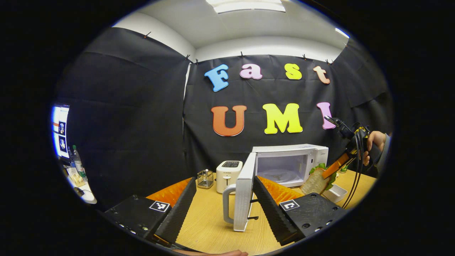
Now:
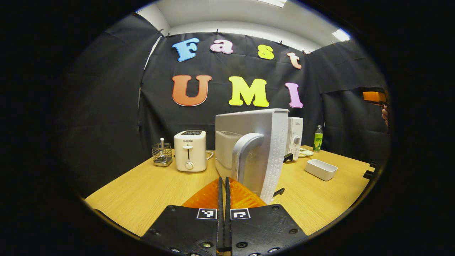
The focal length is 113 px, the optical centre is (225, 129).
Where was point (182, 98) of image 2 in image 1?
[222, 129]
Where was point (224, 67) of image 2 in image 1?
[256, 94]
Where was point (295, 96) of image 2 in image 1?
[328, 117]
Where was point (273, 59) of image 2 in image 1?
[302, 78]
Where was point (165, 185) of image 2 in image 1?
[205, 205]
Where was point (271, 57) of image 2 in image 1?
[299, 76]
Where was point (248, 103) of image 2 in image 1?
[282, 130]
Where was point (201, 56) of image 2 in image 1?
[234, 84]
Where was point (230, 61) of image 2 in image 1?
[261, 87]
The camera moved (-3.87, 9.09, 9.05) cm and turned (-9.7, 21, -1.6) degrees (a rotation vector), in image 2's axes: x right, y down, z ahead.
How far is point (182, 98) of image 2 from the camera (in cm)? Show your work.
Match in image 1: (222, 129)
Lens distortion: too large to triangulate
Estimated depth ≈ 78.6 cm
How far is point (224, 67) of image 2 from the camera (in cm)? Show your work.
Match in image 1: (256, 94)
Lens distortion: too large to triangulate
Estimated depth ≈ 81.7 cm
